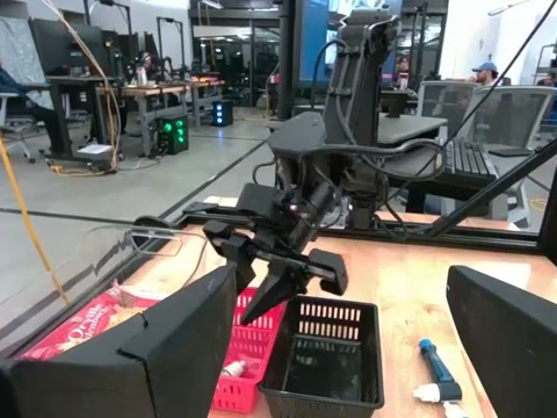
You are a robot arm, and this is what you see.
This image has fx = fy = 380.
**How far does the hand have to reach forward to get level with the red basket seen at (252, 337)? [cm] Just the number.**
28.9

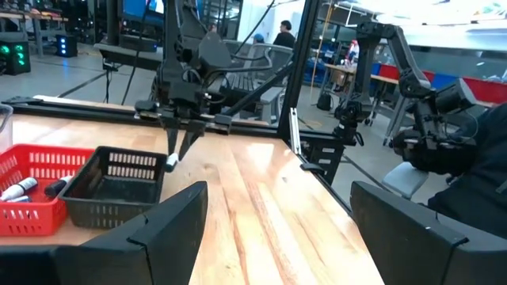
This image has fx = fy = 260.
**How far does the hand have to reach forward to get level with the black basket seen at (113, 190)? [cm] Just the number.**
26.7

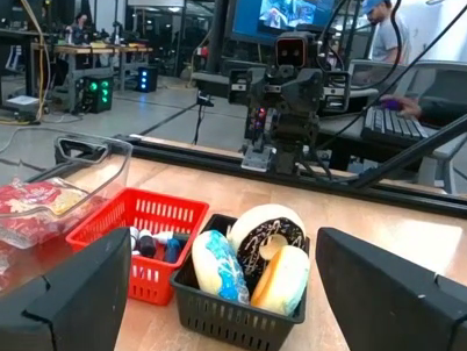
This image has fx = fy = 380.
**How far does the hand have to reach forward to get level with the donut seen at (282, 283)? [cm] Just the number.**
16.4

